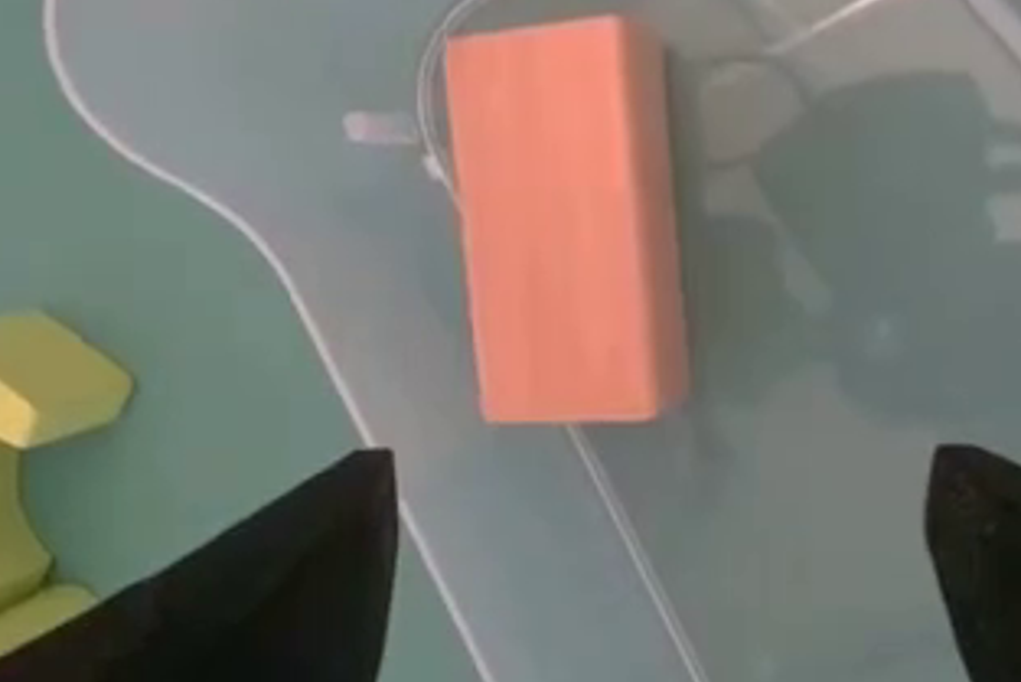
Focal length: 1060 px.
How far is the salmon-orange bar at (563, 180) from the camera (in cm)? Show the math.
Physical size ≈ 6.0 cm
Edge pixels: (551, 23), (583, 423)
Size in pixels = sqrt((583 - 551)^2 + (423 - 23)^2) = 401 px
Depth = focal length * physical size / size in pixels = 1060 * 6.0 / 401 = 15.9 cm
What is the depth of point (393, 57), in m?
0.204
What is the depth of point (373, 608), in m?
0.096
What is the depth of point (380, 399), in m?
0.215
